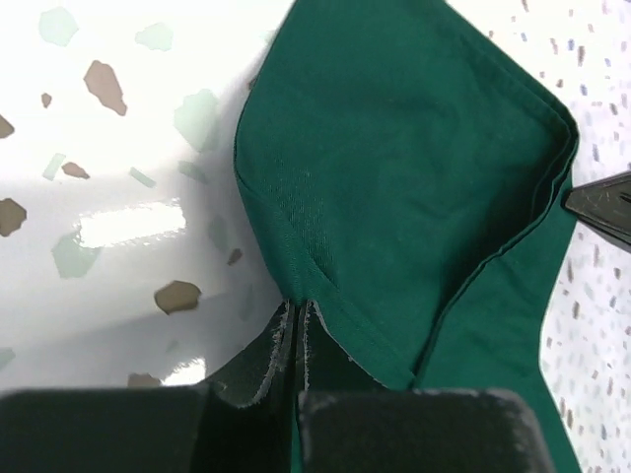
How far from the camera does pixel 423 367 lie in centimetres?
25.1

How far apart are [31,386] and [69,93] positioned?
0.344 feet

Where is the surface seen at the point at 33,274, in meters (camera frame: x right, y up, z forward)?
(-0.100, -0.012, 0.132)

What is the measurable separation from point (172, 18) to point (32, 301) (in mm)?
123

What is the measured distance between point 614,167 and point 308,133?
1.513 ft

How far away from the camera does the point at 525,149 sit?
320mm

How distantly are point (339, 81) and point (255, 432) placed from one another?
0.644 ft

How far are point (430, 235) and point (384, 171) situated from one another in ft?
0.19

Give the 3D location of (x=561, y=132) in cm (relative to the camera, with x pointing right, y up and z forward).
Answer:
(21.3, 9.5, 33.8)

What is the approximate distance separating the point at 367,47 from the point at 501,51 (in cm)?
14.5

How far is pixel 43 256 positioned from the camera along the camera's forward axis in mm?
134

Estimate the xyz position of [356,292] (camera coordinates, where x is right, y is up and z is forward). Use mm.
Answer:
(20, -30, 221)

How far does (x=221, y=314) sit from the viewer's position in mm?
172

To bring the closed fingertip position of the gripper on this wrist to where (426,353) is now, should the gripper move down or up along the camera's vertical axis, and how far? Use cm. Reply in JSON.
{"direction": "down", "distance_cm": 5.1}

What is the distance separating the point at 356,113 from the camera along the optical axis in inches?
8.55

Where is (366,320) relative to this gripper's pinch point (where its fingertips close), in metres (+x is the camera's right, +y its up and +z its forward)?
(0.034, -0.023, 0.078)

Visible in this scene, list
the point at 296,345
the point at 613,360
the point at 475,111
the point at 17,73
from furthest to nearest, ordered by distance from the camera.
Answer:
the point at 613,360, the point at 475,111, the point at 17,73, the point at 296,345

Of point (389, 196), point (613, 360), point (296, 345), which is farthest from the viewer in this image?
point (613, 360)

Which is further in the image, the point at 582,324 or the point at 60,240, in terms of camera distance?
the point at 582,324

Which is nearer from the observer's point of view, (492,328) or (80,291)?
(80,291)

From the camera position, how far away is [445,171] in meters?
0.26

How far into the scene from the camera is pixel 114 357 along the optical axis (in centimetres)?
14.7

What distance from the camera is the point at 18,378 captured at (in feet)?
0.42

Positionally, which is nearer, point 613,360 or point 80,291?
point 80,291

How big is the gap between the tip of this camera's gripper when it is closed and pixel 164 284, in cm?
5.8

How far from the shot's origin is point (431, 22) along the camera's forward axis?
25.4cm

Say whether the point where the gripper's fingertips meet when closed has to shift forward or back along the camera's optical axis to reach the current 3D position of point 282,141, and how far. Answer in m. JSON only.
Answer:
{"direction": "forward", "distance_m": 0.042}
